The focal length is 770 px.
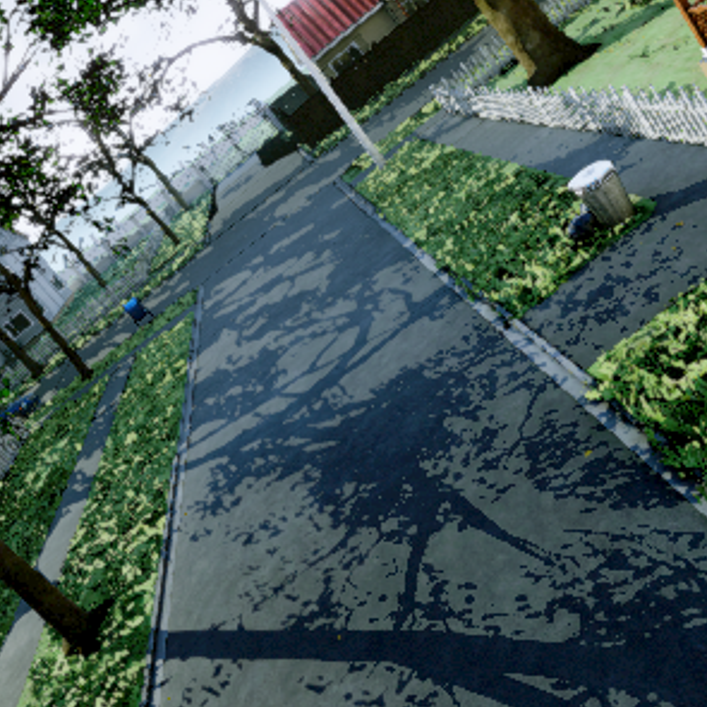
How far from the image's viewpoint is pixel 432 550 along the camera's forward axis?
931 centimetres

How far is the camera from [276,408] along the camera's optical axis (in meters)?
15.5

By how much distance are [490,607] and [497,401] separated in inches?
138

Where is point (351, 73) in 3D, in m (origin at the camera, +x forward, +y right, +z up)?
(40.89, -0.36, 14.97)

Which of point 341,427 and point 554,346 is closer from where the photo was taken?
point 554,346

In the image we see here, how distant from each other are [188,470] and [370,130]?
22.7 metres

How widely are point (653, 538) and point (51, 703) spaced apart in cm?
900

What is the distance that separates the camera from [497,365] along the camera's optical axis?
1180cm

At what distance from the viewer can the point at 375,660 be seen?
8417mm

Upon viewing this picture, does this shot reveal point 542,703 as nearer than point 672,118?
Yes

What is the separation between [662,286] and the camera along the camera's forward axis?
10728 mm

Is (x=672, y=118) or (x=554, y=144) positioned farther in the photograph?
(x=554, y=144)

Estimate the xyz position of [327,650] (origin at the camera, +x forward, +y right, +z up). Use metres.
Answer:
(8.96, -0.37, -3.35)

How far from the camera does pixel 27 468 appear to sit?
23.8 meters

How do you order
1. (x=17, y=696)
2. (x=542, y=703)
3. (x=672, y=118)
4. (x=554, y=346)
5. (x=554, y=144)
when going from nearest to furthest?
1. (x=542, y=703)
2. (x=554, y=346)
3. (x=17, y=696)
4. (x=672, y=118)
5. (x=554, y=144)

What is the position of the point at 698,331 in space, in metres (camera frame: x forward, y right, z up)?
(9.61, 3.77, 0.28)

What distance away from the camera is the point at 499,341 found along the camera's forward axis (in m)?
12.4

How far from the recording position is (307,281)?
70.5ft

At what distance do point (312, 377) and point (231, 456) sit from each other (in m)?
2.29

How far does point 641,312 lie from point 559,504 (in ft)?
10.3

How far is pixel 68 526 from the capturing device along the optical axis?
17.2 m

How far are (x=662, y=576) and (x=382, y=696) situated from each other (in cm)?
285

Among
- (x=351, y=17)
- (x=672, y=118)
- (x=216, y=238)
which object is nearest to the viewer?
(x=672, y=118)
